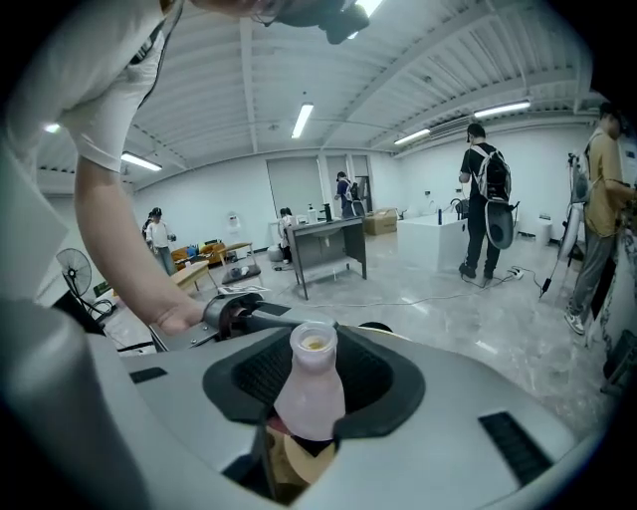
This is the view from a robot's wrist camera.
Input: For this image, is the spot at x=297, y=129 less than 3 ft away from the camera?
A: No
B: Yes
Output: A
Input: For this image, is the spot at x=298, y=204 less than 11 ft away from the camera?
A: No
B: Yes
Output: A
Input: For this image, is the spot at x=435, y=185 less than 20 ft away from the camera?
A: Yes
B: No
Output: A
